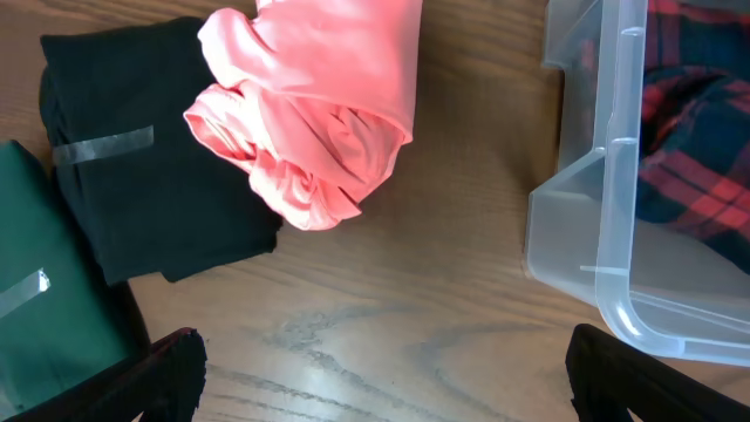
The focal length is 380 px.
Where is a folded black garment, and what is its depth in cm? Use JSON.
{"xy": [142, 176], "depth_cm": 24.9}
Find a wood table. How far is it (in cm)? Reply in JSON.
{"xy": [445, 306], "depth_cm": 28.6}
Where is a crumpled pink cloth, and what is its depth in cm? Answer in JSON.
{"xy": [316, 117], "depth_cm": 24.8}
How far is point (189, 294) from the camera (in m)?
0.282
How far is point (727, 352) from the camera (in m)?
0.162
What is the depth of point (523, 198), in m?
0.296
